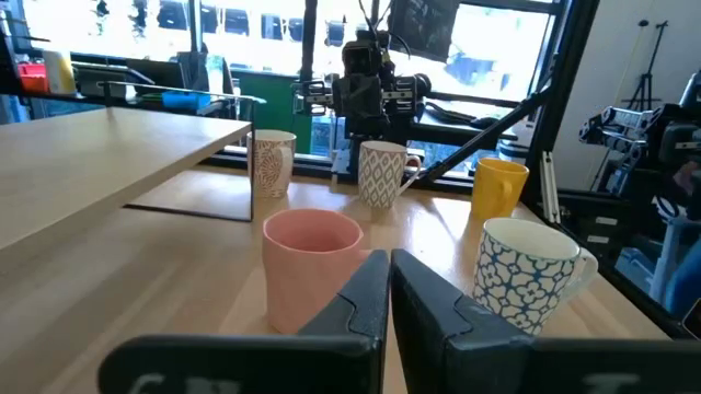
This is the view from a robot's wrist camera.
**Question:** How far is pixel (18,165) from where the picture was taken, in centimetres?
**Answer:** 24.4 centimetres

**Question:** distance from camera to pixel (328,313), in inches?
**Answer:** 2.6 inches

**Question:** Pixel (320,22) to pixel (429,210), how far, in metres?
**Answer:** 0.899 metres

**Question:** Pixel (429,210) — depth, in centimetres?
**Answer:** 65.9 centimetres

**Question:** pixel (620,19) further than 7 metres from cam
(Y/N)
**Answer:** N

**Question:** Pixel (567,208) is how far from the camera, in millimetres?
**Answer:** 763 millimetres

